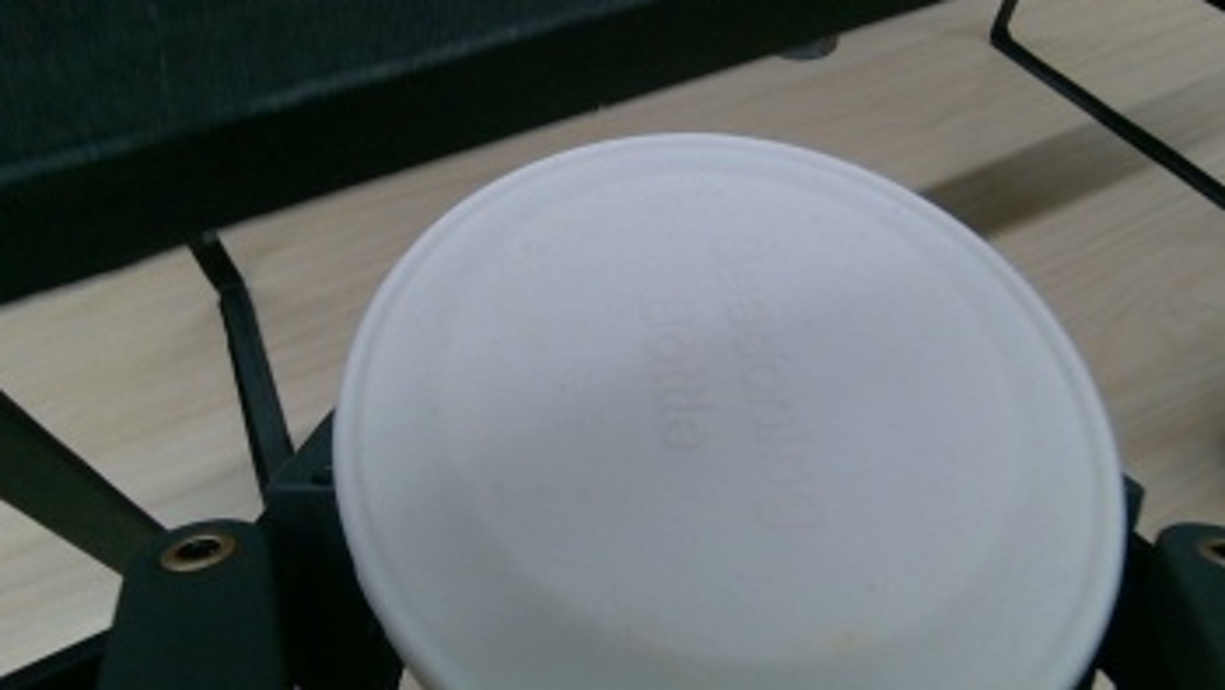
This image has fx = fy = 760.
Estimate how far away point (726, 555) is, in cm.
6.6
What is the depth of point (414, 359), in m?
0.08
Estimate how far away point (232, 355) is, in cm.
33.2
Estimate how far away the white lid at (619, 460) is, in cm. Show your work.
True size ~ 7.4 cm
Opposite edges: (337, 460), (1118, 460)
Size in pixels = 1118 - 337 = 781 px
Depth = focal length * true size / size in pixels = 760 * 7.4 / 781 = 7.2 cm
